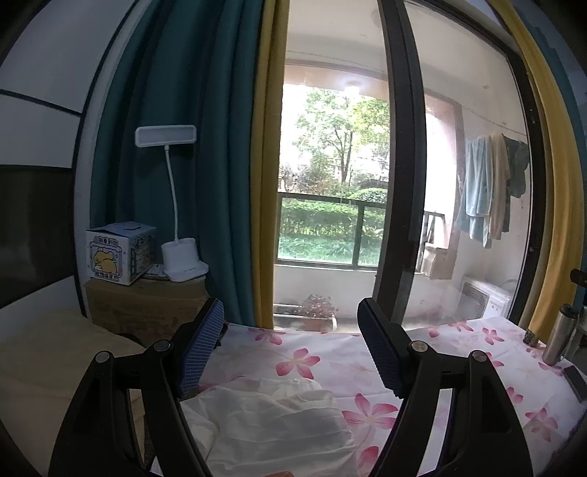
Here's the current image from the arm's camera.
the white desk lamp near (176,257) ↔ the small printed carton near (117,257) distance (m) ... 0.156
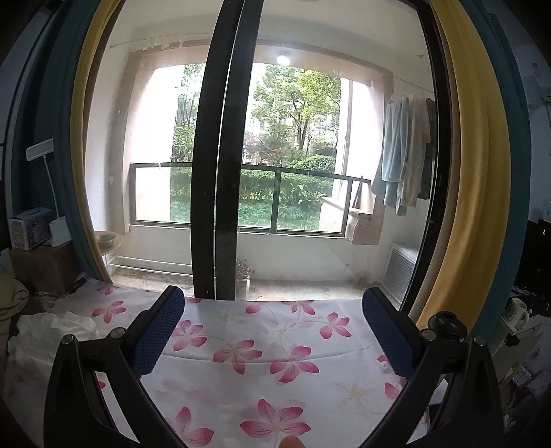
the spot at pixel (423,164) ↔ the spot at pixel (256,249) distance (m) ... 1.576
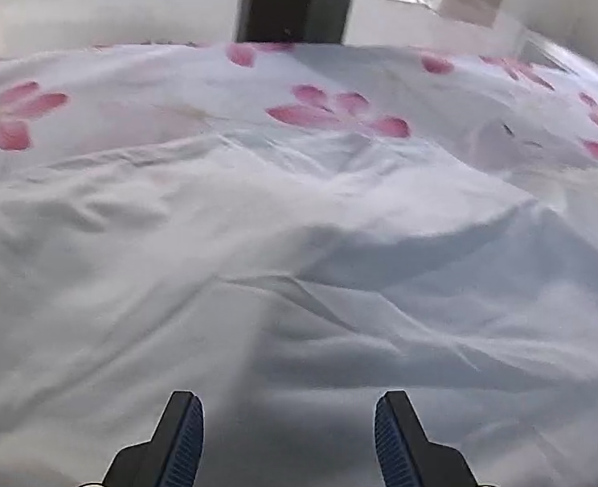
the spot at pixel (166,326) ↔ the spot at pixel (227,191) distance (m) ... 0.092
